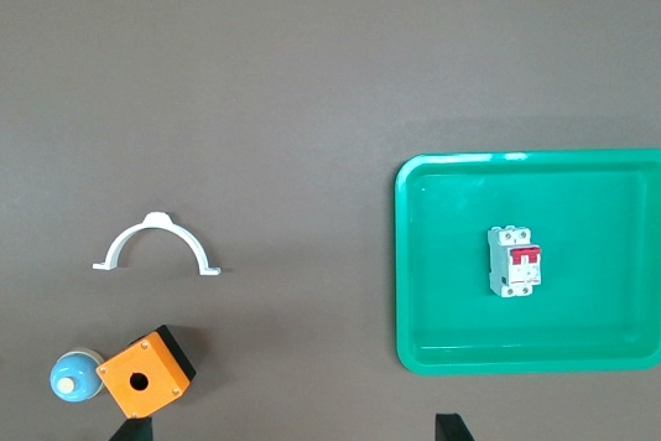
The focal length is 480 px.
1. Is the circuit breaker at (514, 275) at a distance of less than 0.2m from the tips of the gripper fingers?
Nope.
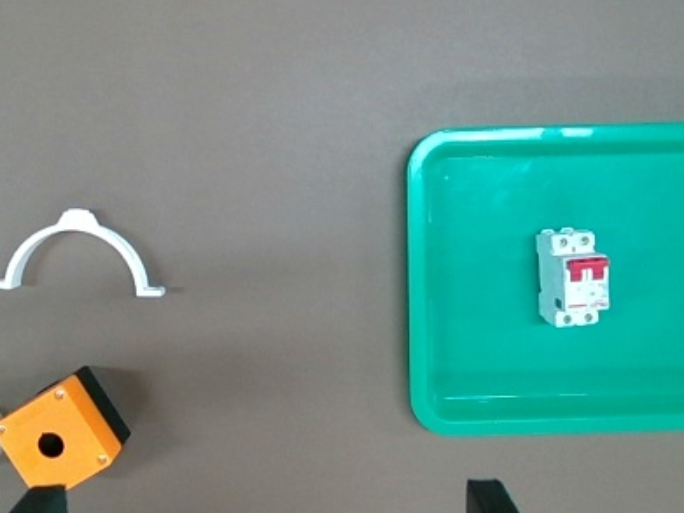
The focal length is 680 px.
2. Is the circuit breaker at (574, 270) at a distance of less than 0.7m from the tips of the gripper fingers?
Yep.
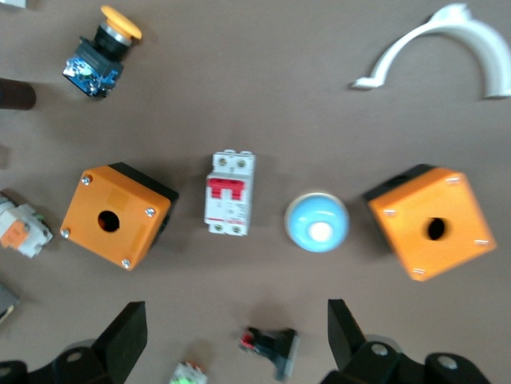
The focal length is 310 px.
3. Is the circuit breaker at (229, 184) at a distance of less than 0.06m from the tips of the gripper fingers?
Nope.
